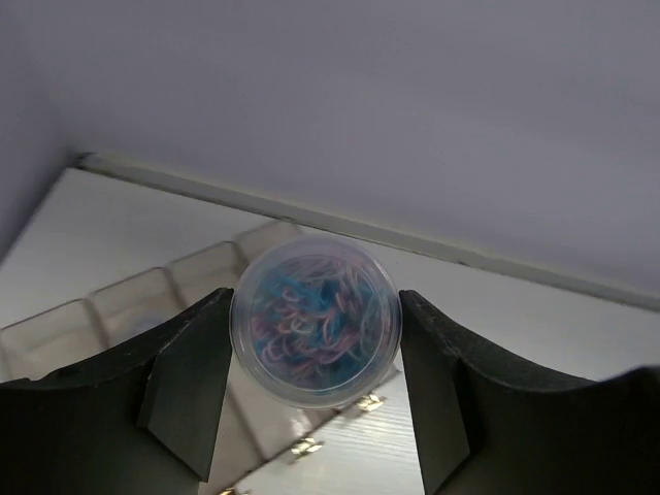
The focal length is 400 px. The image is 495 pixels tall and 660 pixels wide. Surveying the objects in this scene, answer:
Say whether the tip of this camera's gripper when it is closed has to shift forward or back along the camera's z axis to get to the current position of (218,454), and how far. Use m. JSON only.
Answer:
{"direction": "forward", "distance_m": 0.203}

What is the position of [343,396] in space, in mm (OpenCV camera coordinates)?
(4, 46, 129)

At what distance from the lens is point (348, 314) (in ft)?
0.43

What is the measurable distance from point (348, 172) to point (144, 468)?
0.48 meters

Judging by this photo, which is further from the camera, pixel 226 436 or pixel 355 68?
pixel 355 68

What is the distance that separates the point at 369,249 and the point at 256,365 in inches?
17.77

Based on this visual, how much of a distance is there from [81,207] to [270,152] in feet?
0.81

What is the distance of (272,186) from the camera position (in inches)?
22.64

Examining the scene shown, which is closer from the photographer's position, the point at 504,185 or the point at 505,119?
the point at 505,119

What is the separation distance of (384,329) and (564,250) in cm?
57.9

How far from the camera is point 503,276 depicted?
0.60 meters

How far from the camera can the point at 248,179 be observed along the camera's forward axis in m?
0.57

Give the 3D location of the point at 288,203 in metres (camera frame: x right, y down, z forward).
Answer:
(-0.066, -0.073, 0.594)

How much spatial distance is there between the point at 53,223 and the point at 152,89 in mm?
203

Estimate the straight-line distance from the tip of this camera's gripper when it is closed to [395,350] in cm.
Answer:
3.5

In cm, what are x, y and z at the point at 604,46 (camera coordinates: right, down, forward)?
(24.2, -18.4, 35.6)

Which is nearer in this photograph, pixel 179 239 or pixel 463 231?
pixel 179 239

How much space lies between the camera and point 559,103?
1.338ft

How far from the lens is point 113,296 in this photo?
40.8cm

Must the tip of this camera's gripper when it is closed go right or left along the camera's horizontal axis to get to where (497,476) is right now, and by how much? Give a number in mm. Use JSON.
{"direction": "right", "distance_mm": 34}

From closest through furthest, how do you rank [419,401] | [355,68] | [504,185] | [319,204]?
[419,401] → [355,68] → [504,185] → [319,204]

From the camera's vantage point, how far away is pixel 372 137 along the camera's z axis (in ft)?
1.57

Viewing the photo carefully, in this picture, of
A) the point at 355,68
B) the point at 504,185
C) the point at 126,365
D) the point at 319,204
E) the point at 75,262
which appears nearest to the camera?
the point at 126,365

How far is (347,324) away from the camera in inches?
5.19

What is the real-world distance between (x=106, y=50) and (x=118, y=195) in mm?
178

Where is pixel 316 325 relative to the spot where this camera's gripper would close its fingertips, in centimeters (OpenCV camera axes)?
(0.0, 0.7, -1.7)

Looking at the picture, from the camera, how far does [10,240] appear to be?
0.47 metres
